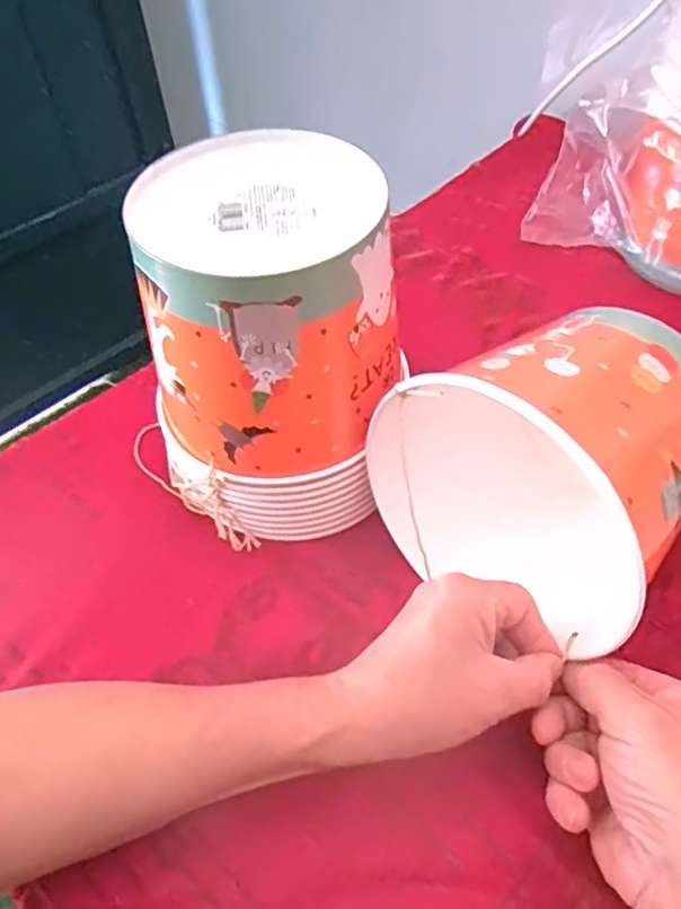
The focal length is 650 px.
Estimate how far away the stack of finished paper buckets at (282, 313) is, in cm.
39.6
